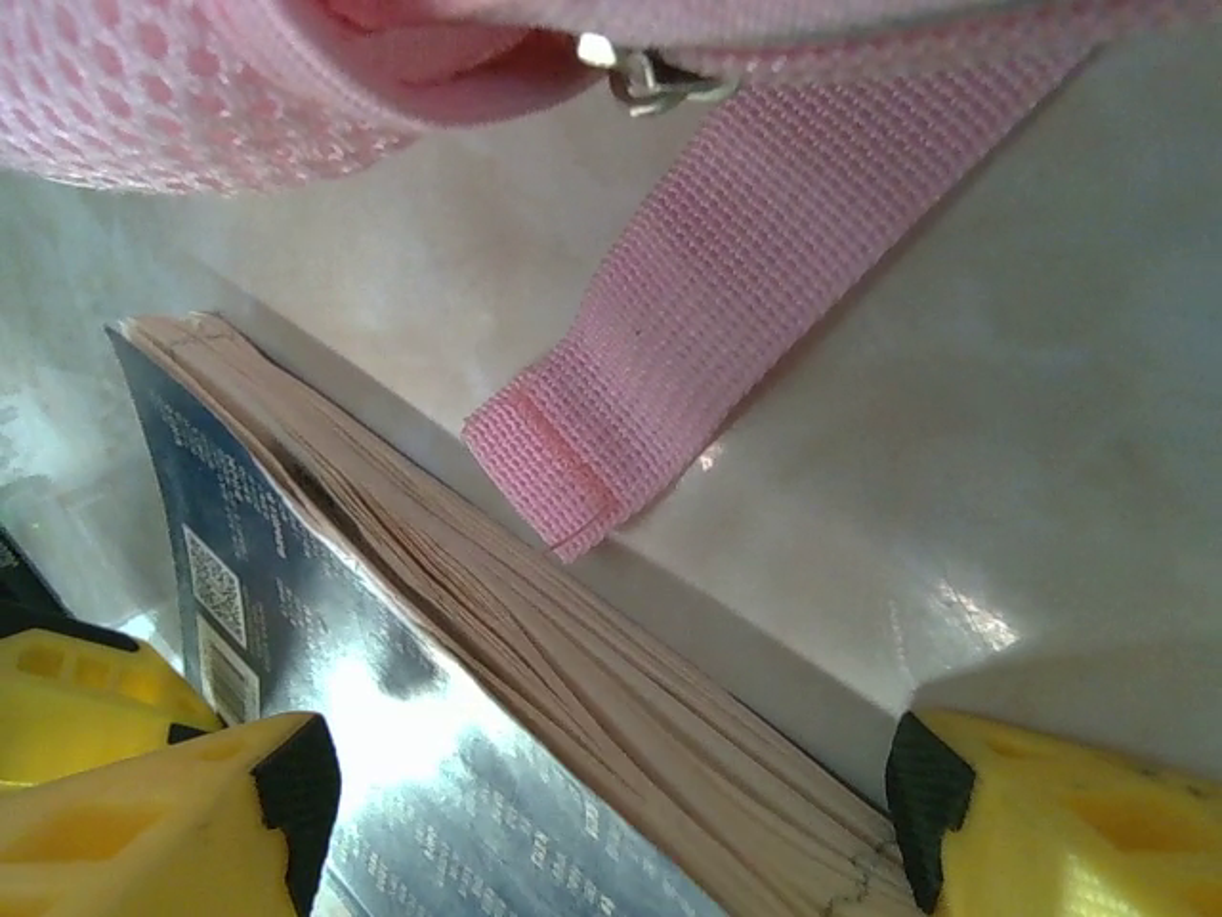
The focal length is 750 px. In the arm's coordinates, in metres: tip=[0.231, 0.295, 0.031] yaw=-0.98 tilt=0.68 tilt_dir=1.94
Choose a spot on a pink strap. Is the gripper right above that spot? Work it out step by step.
Pink strap: pixel (764, 287)
Where the gripper would land: (683, 693)
Offset right in the picture ~ 0.006 m
Offset up in the picture ~ 0.055 m
Picture right, in the arm's axes = (cos(yaw), sin(yaw)) = (cos(-0.98), sin(-0.98)) = (0.557, -0.830)
Picture up, in the arm's axes = (-sin(yaw), cos(yaw)) = (0.830, 0.557)
Move = offset right * picture right + offset up * picture up = 0.006 * (0.557, -0.830) + 0.055 * (0.830, 0.557) = (0.049, 0.026) m
Target = tip + move = (0.231, 0.295) + (0.049, 0.026) = (0.280, 0.321) m
Length of the move = sqrt(0.049**2 + 0.026**2) = 0.055 m
Lined up (within 0.02 m)? 0.055 >= 0.02, so no
